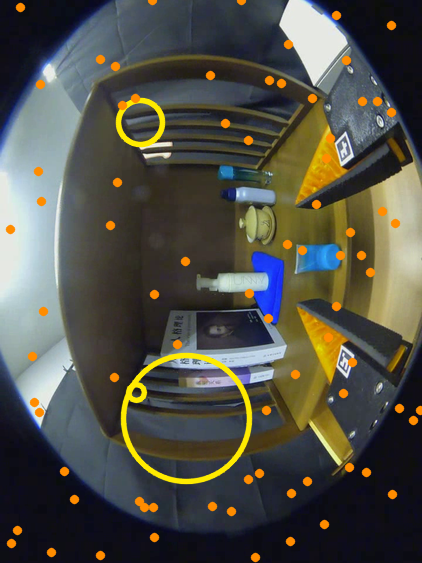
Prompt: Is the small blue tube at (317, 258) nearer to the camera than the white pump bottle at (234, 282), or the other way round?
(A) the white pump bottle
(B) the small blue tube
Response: (B)

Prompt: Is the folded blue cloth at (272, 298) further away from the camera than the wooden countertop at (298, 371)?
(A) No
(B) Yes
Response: (B)

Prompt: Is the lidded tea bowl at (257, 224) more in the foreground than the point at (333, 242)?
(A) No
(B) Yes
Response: (A)

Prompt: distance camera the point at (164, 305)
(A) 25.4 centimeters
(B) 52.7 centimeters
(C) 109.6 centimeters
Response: (B)

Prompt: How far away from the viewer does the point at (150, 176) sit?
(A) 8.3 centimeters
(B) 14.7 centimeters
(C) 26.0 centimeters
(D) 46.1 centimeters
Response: (D)

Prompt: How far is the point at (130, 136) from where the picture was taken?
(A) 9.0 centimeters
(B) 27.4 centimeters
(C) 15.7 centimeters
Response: (B)

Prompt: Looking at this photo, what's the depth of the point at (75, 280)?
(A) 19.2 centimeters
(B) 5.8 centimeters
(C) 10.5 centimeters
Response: (A)

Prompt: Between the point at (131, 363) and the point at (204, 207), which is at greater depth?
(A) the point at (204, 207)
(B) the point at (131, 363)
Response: (A)

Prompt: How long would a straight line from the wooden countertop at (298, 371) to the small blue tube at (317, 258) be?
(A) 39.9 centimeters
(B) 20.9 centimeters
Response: (B)

